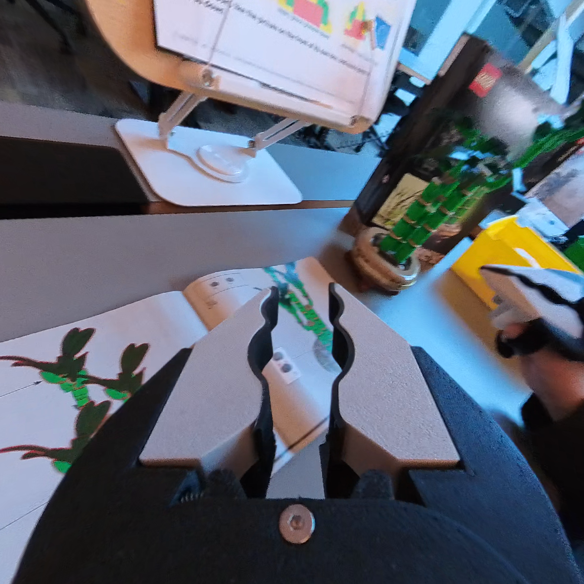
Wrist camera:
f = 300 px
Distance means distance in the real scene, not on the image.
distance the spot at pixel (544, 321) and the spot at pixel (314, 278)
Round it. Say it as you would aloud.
Twenty-four centimetres

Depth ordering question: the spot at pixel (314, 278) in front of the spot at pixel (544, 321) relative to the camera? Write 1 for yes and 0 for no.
0

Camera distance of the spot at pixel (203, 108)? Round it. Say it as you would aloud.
Two hundred fifteen centimetres

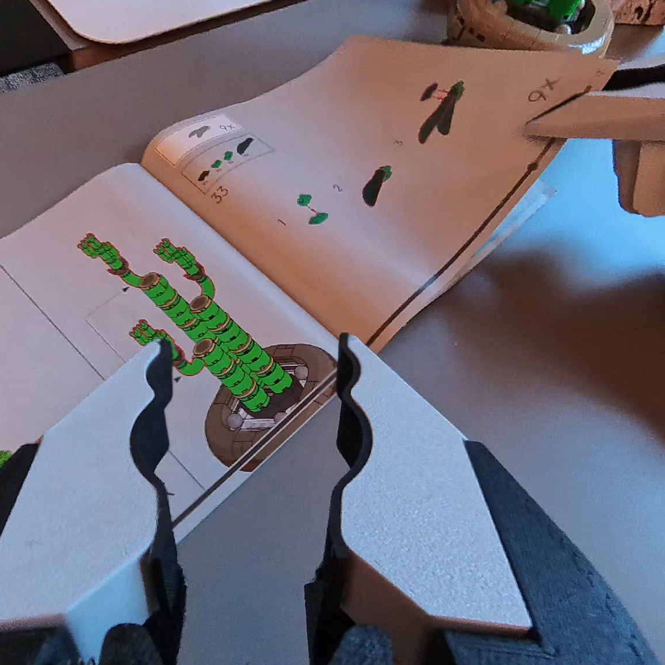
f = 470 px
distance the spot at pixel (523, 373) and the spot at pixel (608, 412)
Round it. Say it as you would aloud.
Four centimetres

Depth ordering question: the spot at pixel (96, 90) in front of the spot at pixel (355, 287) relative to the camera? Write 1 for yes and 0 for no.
0

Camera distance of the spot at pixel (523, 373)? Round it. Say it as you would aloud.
Twenty-six centimetres

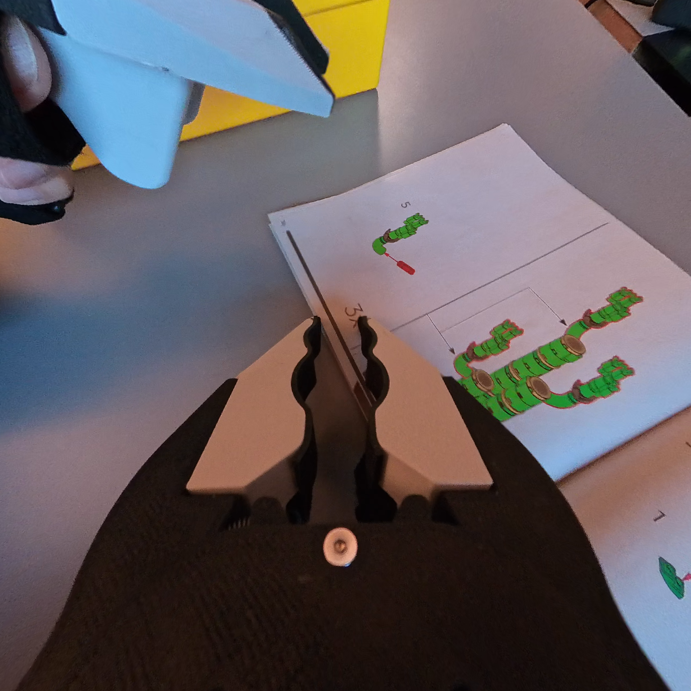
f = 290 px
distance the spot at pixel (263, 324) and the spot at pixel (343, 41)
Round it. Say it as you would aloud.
Nineteen centimetres

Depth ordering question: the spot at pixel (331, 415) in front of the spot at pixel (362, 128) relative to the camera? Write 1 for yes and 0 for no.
1

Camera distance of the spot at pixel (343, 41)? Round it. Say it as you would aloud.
Eighteen centimetres

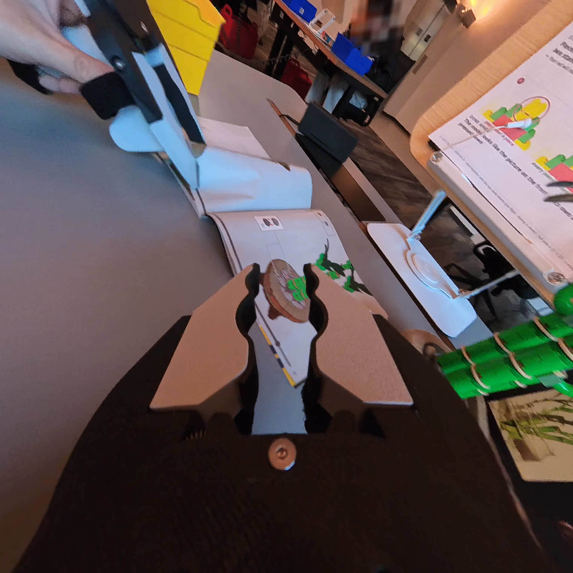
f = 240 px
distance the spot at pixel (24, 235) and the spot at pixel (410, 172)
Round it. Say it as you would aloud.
Five hundred twelve centimetres

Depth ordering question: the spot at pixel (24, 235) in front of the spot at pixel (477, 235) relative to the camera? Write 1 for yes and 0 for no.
1

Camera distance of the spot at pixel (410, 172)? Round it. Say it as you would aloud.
Four hundred twenty-four centimetres

